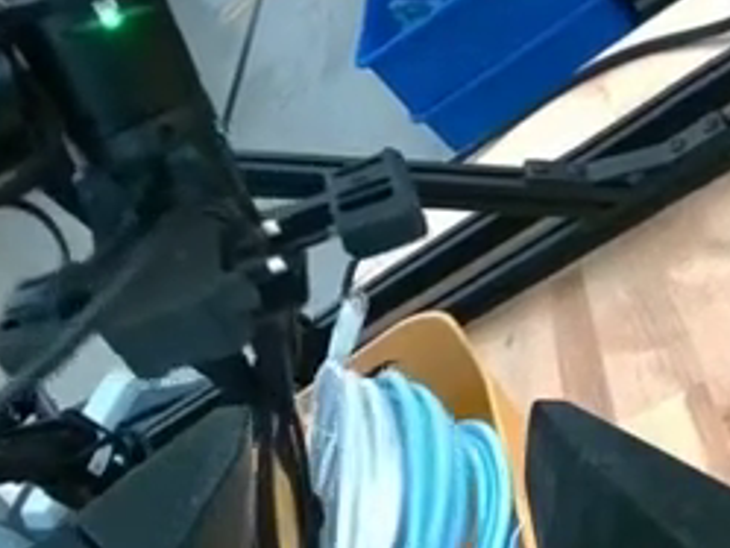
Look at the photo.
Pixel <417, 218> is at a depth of 36 cm.
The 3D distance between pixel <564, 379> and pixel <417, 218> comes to 20 cm.
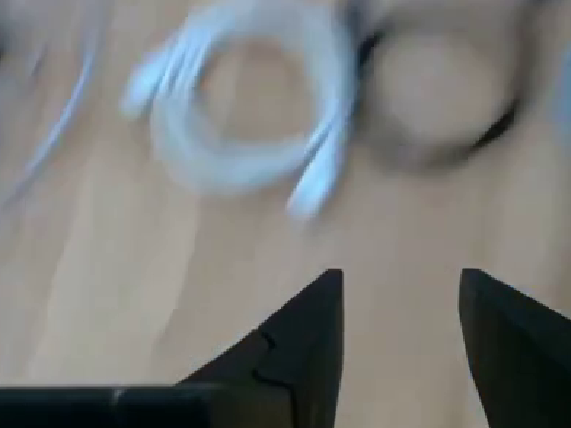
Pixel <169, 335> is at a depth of 33 cm.
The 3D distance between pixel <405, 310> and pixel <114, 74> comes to 27 cm.
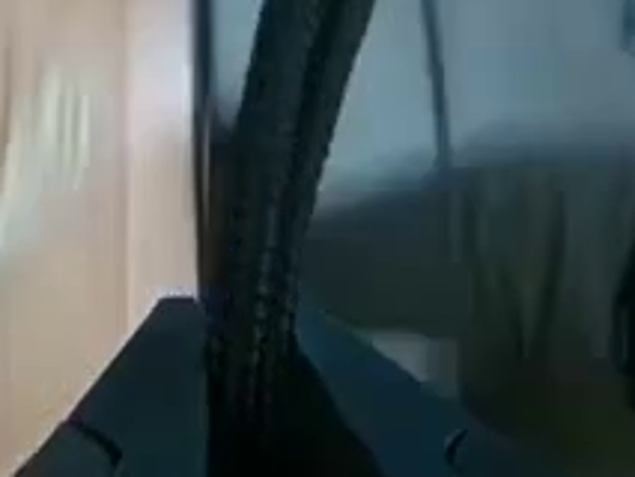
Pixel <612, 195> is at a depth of 83 cm.
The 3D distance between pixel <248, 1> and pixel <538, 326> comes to 41 cm.
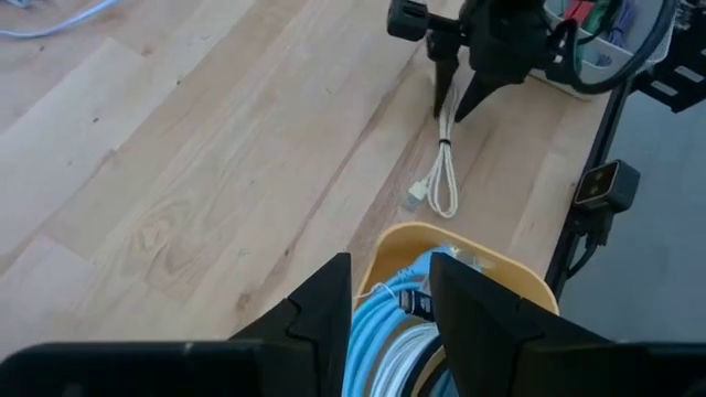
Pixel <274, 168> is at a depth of 35 cm.
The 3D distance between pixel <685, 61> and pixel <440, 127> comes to 49 cm.
